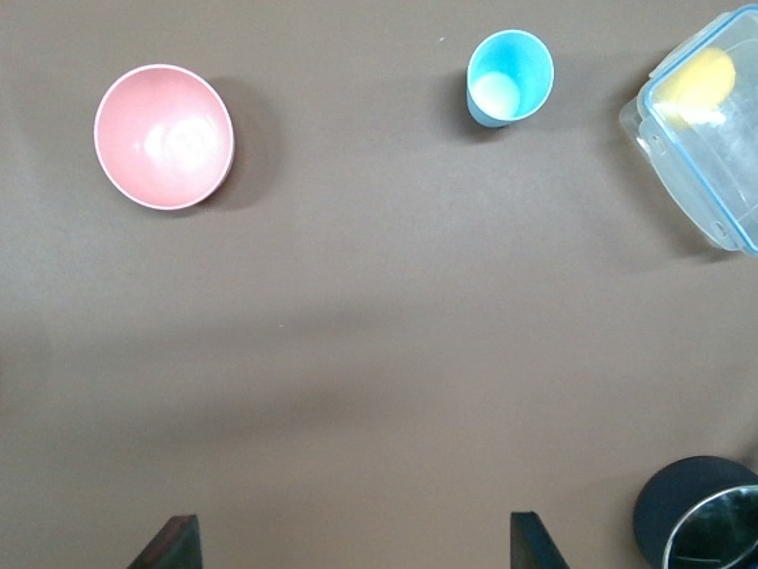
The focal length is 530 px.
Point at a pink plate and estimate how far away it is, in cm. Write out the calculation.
Location: (163, 136)
Endpoints: (115, 185), (211, 88)
Apparent size = sqrt((211 - 115)**2 + (185 - 88)**2) = 136 px
Actual size ~ 13.6 cm
Depth = focal length * actual size / apparent size = 530 * 13.6 / 136 = 53.0 cm
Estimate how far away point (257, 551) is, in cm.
63.0
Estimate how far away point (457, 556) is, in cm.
62.8
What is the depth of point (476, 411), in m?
0.599
